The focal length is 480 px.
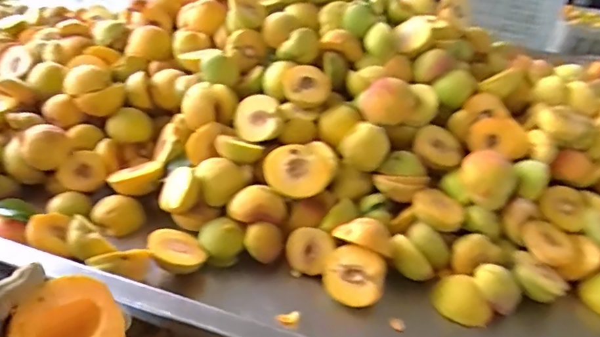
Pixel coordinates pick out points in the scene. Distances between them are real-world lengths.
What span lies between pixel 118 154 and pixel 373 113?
0.368 m

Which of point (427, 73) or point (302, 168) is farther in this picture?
point (427, 73)

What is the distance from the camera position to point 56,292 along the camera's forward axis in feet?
1.092

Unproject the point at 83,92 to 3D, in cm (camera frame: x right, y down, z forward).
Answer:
(-31.0, -10.9, 68.6)

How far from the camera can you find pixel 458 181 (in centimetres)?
60.3

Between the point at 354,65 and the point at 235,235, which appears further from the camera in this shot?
the point at 354,65

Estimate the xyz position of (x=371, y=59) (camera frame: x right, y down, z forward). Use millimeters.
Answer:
(108, -164, 720)

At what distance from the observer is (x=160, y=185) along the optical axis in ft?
2.039

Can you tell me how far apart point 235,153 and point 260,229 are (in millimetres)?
122

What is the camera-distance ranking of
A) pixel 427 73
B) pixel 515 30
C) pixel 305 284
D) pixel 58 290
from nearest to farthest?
pixel 58 290 < pixel 305 284 < pixel 427 73 < pixel 515 30

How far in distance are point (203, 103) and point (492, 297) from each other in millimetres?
440

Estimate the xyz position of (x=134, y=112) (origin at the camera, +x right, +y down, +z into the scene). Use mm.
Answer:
(-246, -83, 711)

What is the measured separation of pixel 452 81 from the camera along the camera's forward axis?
690 mm

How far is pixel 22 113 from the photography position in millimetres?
672

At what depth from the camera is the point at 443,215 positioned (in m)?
0.562

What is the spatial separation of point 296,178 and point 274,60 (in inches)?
8.14

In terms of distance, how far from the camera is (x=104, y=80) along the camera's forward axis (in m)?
0.712

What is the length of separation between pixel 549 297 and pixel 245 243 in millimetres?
347

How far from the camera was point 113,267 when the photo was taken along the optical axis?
0.486m

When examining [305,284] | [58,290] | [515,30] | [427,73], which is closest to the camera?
[58,290]

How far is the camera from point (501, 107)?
0.689 m

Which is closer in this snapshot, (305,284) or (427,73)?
(305,284)

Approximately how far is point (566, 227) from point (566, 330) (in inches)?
4.89
